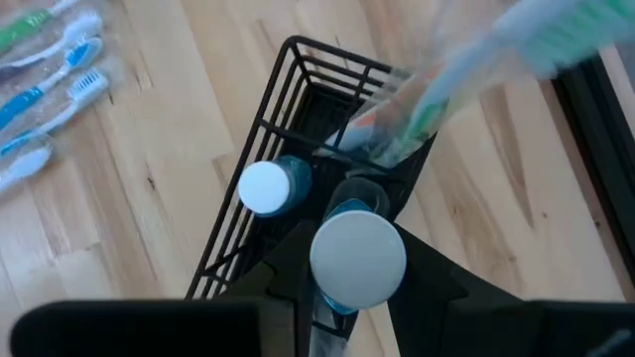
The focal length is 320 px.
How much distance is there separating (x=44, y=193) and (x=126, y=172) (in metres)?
0.07

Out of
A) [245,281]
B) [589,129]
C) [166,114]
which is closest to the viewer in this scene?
[245,281]

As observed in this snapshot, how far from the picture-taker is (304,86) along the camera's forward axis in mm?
237

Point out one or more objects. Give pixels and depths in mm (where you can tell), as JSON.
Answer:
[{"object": "white-capped bottle", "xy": [267, 186], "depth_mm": 139}, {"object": "wrapped toothbrush", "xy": [427, 94]}]

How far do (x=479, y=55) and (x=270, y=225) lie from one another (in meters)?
0.18

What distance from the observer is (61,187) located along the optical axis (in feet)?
0.86

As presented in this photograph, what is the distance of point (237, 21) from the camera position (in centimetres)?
24.5

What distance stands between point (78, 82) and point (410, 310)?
0.950 feet

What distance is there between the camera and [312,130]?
0.759ft

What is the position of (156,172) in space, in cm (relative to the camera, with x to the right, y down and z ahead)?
(-12.7, -0.6, 25.3)

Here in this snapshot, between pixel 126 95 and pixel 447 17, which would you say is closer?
pixel 447 17

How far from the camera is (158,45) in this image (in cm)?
25.2

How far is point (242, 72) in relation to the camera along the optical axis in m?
0.24

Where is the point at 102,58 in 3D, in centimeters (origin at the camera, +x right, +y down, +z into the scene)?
(-17.3, -9.8, 25.7)

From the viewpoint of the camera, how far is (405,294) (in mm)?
79

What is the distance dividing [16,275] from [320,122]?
0.926 feet

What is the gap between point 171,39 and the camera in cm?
25.1
